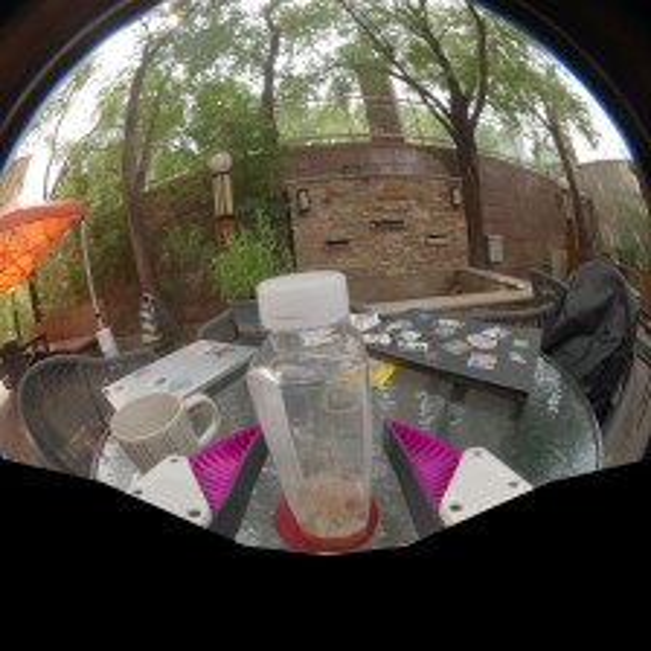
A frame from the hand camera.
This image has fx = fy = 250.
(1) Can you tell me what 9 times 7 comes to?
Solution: It is 63.
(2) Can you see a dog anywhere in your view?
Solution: No, there is no dog in view.
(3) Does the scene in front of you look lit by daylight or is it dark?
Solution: It looks lit by daylight.
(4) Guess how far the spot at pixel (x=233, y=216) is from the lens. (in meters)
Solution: around 2.43 meters
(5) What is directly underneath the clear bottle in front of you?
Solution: The clear bottle is standing on a round red coaster or disc.
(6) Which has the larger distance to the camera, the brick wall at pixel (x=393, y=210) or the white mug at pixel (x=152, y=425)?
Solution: the brick wall
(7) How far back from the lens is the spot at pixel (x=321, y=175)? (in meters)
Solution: around 3.00 meters
